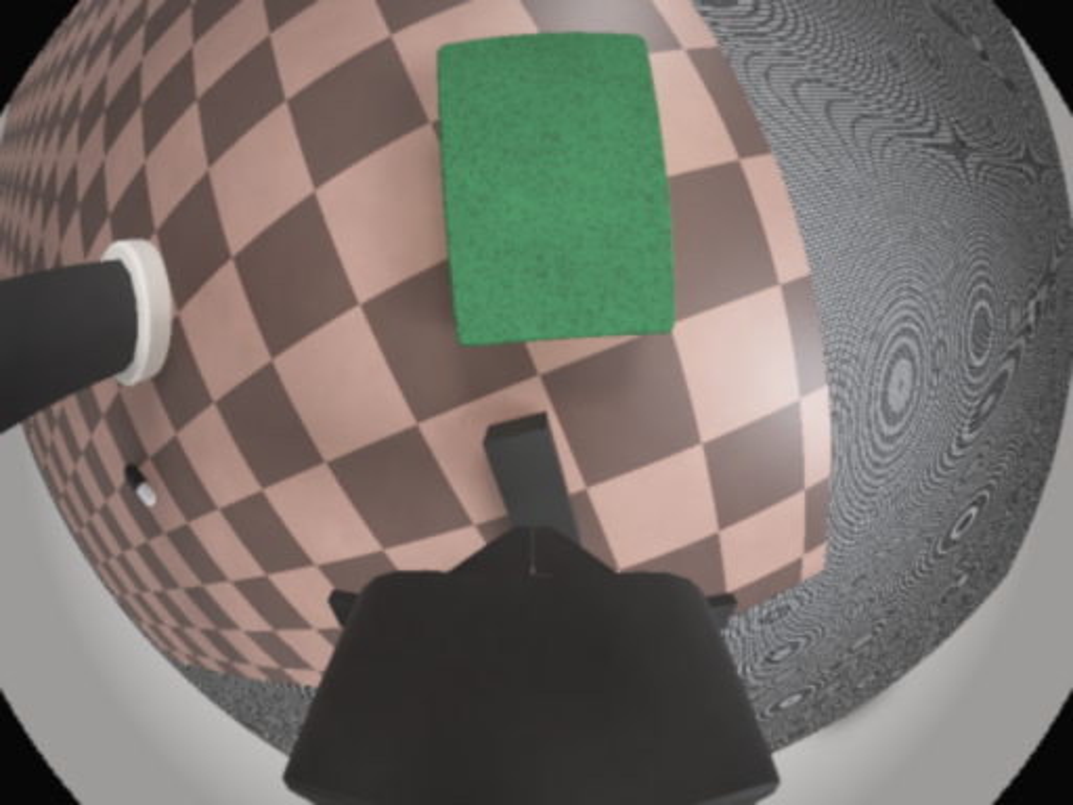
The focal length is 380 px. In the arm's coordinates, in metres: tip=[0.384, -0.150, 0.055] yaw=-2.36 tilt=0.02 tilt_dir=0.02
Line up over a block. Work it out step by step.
Block: pixel (531, 474)
Where the gripper would land: (533, 512)
Offset right in the image ≈ -0.001 m
Offset up in the image ≈ 0.018 m
Image right, in the arm's axes = (cos(yaw), sin(yaw)) = (cos(-2.36), sin(-2.36)) = (-0.710, -0.704)
Image up, in the arm's axes = (-sin(yaw), cos(yaw)) = (0.704, -0.710)
Move = offset right * image right + offset up * image up = -0.001 * (-0.710, -0.704) + 0.018 * (0.704, -0.710) = (0.013, -0.012) m
Target = tip + move = (0.384, -0.150) + (0.013, -0.012) = (0.397, -0.162) m
Distance to move = sqrt(0.013^2 + (-0.012)^2) = 0.018 m
Lined up before the move (within 0.02 m)? 0.018 < 0.02, so yes
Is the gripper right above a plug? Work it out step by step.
Plug: pixel (139, 483)
Where the gripper would land: (533, 512)
Offset right in the image ≈ -0.303 m
Offset up in the image ≈ -0.025 m (measured in the arm's xy plane; from this camera angle, the point appears above the landing spot)
Image right, in the arm's axes = (cos(yaw), sin(yaw)) = (cos(-2.36), sin(-2.36)) = (-0.710, -0.704)
Image up, in the arm's axes = (-sin(yaw), cos(yaw)) = (0.704, -0.710)
Move = offset right * image right + offset up * image up = -0.303 * (-0.710, -0.704) + (-0.025) * (0.704, -0.710) = (0.198, 0.231) m
Target = tip + move = (0.384, -0.150) + (0.198, 0.231) = (0.582, 0.081) m
Distance to move = sqrt(0.198^2 + 0.231^2) = 0.304 m
Lined up (within 0.02 m)? 0.304 >= 0.02, so no
